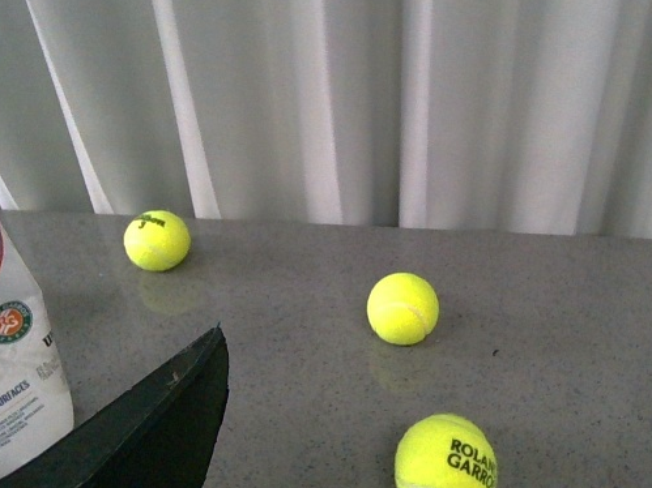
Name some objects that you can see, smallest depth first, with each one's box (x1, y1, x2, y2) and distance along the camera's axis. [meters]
1. yellow tennis ball: [367, 273, 439, 346], 0.465 m
2. yellow tennis ball: [124, 210, 191, 271], 0.565 m

